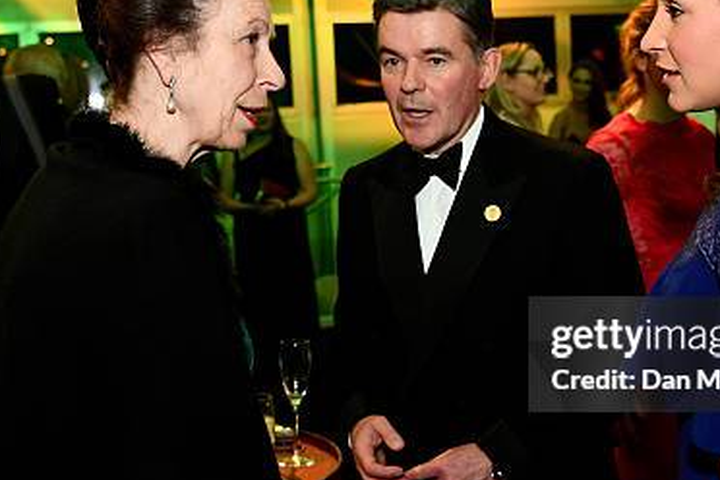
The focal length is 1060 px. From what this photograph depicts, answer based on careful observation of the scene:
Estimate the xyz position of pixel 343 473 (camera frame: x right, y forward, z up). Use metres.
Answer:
(-0.04, 2.49, -0.54)

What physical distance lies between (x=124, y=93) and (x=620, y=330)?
1.22 meters

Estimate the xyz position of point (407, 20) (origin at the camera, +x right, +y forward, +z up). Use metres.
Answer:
(0.10, 2.27, 0.47)

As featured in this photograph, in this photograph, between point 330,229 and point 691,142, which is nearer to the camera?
point 691,142

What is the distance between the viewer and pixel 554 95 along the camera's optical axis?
873cm

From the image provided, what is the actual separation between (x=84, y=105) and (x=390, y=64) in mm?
926

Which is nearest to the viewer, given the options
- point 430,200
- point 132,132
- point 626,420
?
point 132,132

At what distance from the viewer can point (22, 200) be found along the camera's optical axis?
58.0 inches

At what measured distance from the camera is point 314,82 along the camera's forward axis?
838cm

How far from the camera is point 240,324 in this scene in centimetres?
147

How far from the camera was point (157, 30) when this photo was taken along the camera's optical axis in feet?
4.84

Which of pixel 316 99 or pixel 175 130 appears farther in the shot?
pixel 316 99

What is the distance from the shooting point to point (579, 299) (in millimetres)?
2212

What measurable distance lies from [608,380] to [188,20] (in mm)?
1320

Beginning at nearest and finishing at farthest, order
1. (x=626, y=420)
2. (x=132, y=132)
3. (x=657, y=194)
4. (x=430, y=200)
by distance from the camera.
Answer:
(x=132, y=132), (x=430, y=200), (x=626, y=420), (x=657, y=194)

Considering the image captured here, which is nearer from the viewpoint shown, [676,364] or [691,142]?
[676,364]

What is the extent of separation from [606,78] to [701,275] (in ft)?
24.2

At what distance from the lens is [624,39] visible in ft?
11.5

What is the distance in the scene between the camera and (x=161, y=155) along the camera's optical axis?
4.84 ft

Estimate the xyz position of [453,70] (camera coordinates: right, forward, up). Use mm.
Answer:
(200, 2244, 361)

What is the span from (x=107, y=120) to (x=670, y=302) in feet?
2.82

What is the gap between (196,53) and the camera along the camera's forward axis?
1490 mm

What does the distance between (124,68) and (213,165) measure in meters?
5.05
